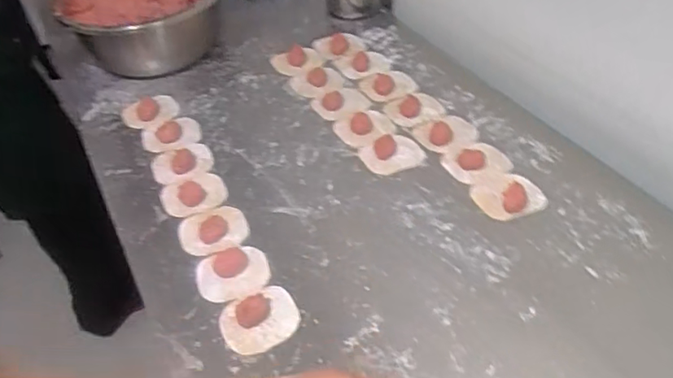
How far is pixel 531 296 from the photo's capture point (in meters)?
0.619

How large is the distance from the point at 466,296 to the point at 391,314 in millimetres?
87

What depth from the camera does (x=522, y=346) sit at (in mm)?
579

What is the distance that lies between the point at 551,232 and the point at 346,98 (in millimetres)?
386

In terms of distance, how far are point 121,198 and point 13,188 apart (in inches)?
20.52

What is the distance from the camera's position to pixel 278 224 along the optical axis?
73.0 centimetres

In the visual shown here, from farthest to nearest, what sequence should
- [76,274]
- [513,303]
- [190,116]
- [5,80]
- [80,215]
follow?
[76,274] > [80,215] > [5,80] > [190,116] > [513,303]

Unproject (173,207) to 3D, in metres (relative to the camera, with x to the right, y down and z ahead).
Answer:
(-0.219, 0.025, 0.762)

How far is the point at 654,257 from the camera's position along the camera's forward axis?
0.649 metres

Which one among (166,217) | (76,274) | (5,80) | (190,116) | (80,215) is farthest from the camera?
(76,274)

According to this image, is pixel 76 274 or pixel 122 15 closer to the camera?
pixel 122 15

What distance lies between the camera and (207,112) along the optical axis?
2.969 feet

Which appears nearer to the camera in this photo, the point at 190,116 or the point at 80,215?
the point at 190,116

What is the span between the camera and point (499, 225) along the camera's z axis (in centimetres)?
69.5

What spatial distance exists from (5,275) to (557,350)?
5.696ft

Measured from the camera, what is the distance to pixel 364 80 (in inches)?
36.82

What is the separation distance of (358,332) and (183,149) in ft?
1.321

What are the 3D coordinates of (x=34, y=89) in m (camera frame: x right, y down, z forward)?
(-0.572, -0.190, 1.076)

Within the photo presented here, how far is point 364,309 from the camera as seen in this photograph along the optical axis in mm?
628

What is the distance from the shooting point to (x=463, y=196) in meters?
0.732

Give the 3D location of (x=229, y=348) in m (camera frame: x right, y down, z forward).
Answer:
(-0.114, 0.169, 0.603)

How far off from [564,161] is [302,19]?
2.004 ft
